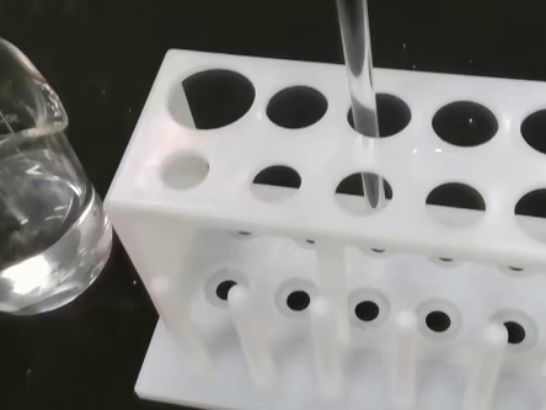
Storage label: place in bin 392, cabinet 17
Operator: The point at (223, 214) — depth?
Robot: It's roughly 23.2 cm from the lens.
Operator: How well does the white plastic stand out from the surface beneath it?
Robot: It stands out strongly, since the plastic is bright and the surface is nearly black.
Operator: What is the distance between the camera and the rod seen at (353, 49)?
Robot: That's 20.9 cm.
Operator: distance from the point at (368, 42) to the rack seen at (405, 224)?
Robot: Roughly 5.5 cm in a straight line.
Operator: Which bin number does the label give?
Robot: Bin 392
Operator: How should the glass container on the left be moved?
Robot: Keep it upright and move slowly
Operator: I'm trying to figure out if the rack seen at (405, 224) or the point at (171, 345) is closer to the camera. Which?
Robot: The rack seen at (405, 224), by the look of it.
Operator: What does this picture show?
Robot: A white rack with round holes stands on a dark surface, with a clear glass rod or tube in one of its holes and a glass container of clear liquid to the left.
